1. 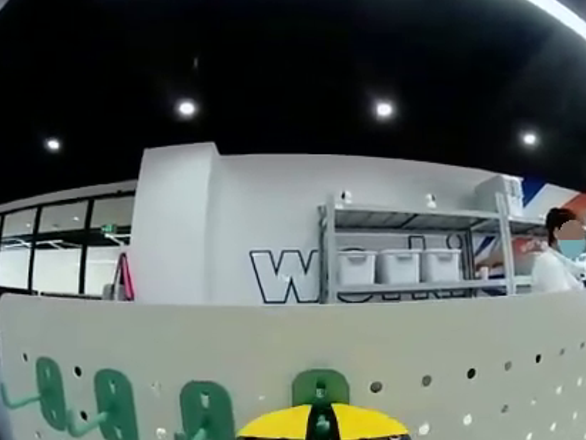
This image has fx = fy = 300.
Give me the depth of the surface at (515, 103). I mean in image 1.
7.4 feet

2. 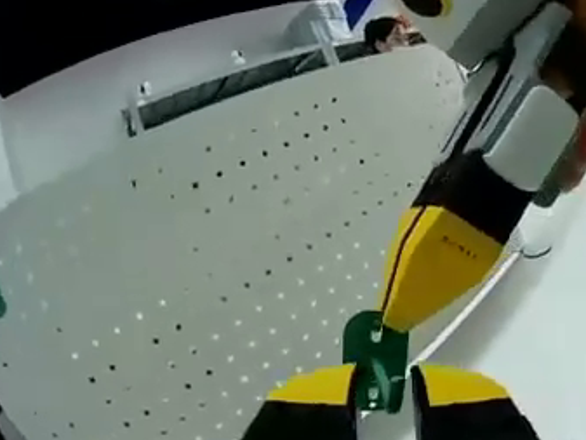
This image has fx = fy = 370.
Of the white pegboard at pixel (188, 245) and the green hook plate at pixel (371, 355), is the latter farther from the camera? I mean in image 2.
no

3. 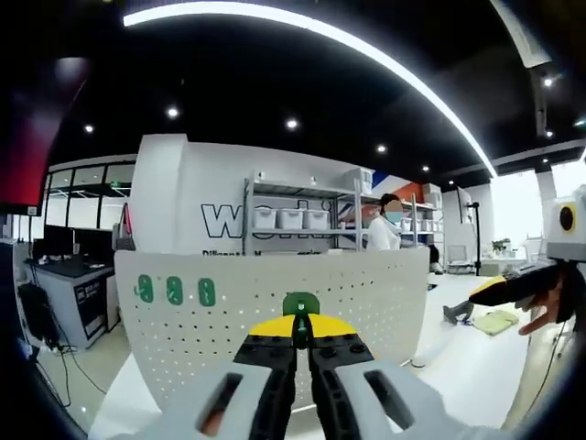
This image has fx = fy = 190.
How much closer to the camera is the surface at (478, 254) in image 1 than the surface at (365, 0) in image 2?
4.1 feet

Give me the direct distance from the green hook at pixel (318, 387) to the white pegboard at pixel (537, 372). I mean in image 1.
0.4 feet

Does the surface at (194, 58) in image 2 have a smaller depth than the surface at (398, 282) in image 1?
no

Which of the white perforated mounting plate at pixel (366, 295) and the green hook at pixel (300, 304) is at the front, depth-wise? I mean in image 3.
the green hook

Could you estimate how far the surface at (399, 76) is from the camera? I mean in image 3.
4.0 feet

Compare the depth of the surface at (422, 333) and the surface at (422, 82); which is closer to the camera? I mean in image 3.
the surface at (422, 333)

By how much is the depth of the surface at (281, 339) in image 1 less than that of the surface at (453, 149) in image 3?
8.9 feet

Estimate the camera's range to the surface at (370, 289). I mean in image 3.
1.2 feet

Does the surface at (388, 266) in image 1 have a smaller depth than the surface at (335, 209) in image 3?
yes

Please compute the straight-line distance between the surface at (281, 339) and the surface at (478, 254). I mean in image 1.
9.9 feet

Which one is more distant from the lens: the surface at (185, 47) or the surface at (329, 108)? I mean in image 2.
the surface at (185, 47)

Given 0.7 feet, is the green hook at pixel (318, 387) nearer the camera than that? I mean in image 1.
yes

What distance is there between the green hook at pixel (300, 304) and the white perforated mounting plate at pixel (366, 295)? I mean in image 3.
1.0 feet

